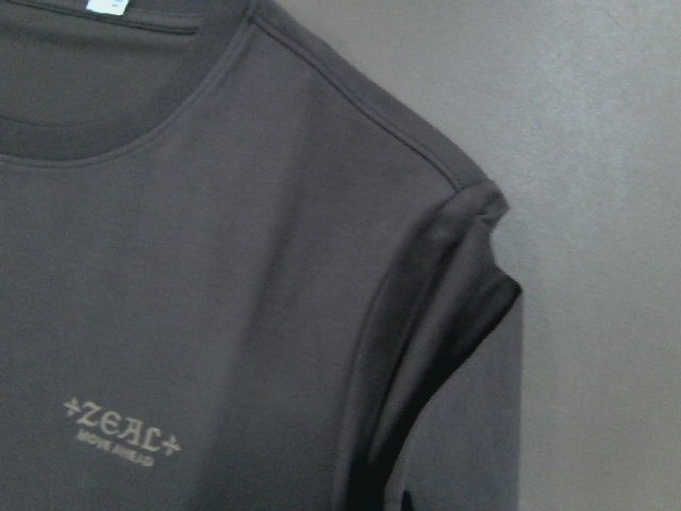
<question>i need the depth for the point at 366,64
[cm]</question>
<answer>22.8 cm</answer>
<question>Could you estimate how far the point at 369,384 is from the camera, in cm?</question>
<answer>20.5 cm</answer>
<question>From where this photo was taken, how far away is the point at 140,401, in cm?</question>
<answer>21.3 cm</answer>
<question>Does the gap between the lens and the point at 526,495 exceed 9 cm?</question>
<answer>Yes</answer>
